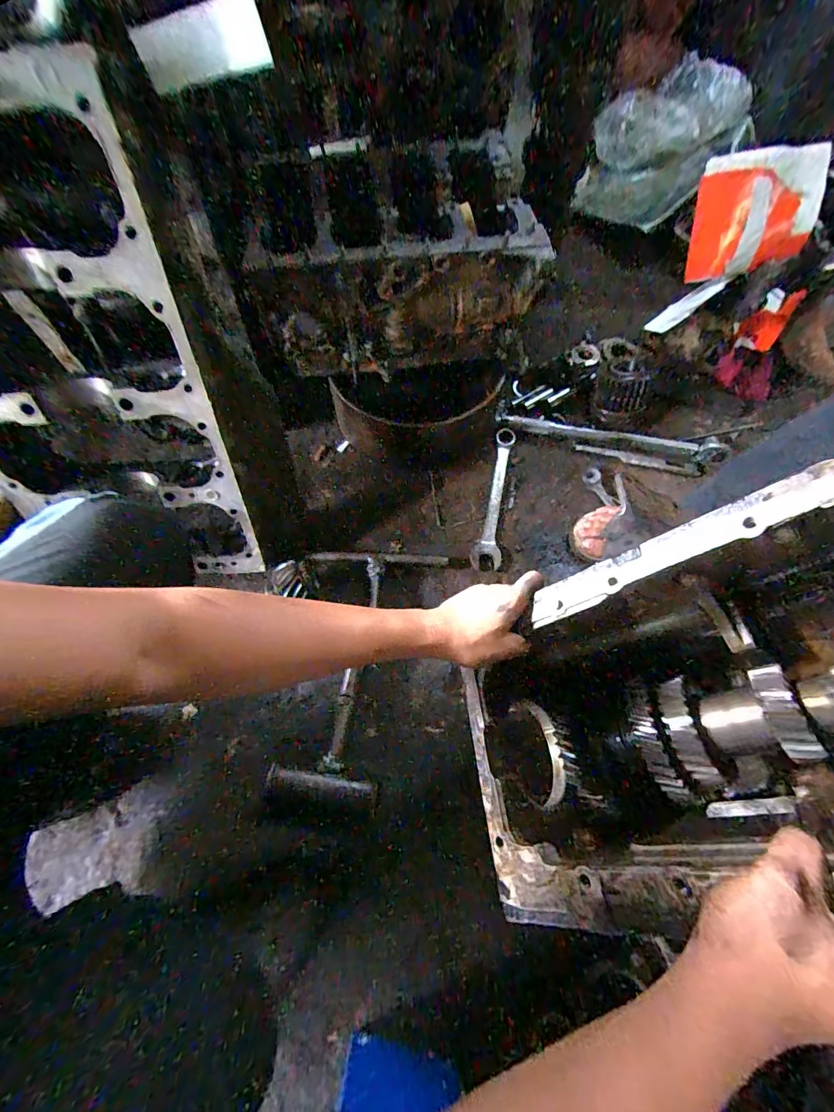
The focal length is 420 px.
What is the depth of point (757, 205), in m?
0.687
